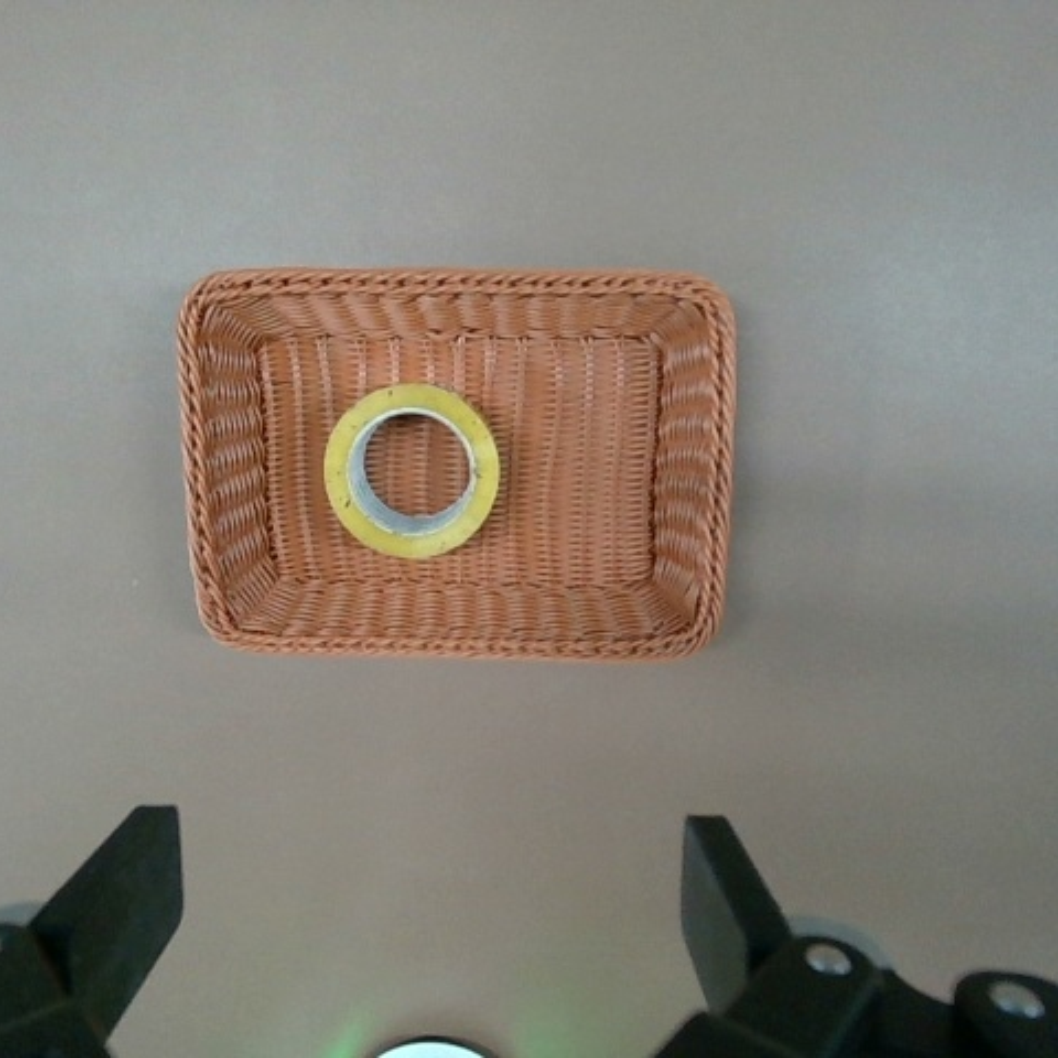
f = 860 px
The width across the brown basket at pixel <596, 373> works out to 242 mm.
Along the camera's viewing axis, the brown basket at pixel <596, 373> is 582 mm out.
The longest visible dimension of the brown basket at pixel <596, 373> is 345 mm.
